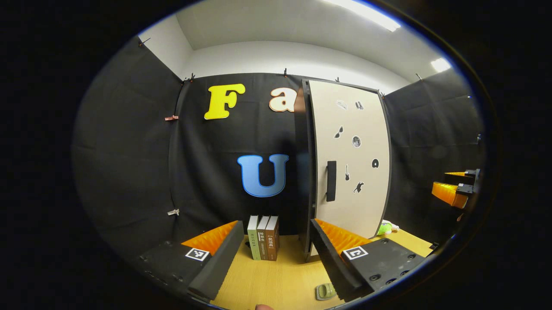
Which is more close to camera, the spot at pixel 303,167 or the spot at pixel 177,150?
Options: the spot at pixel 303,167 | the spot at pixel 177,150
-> the spot at pixel 303,167
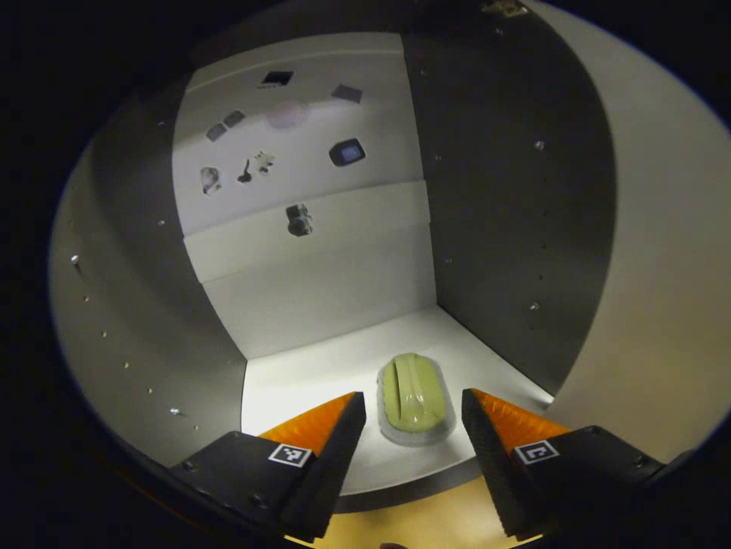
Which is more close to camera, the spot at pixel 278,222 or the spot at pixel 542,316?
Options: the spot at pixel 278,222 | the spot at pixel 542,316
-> the spot at pixel 542,316
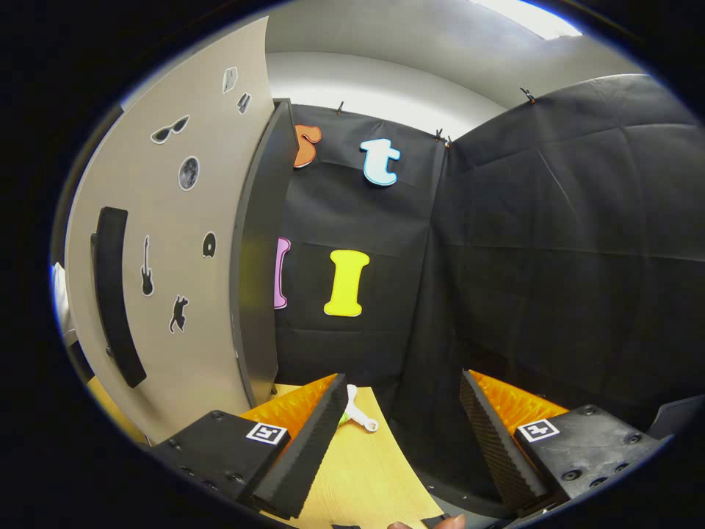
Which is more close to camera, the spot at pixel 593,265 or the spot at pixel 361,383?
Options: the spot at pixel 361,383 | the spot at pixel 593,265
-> the spot at pixel 593,265
